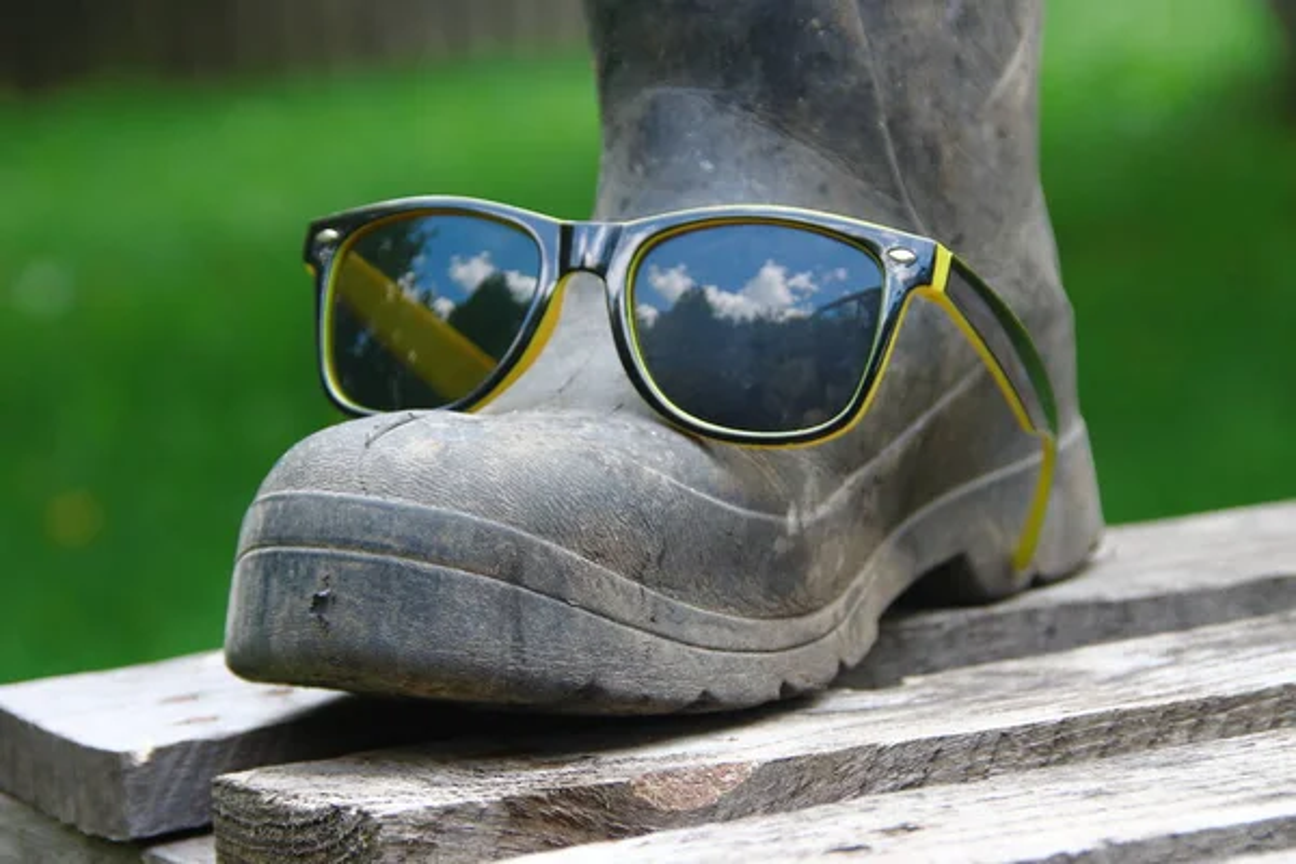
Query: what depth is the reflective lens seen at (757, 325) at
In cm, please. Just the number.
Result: 67.9
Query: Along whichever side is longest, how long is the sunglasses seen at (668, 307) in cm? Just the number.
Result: 15.3
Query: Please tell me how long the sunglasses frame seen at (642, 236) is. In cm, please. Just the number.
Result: 16.0
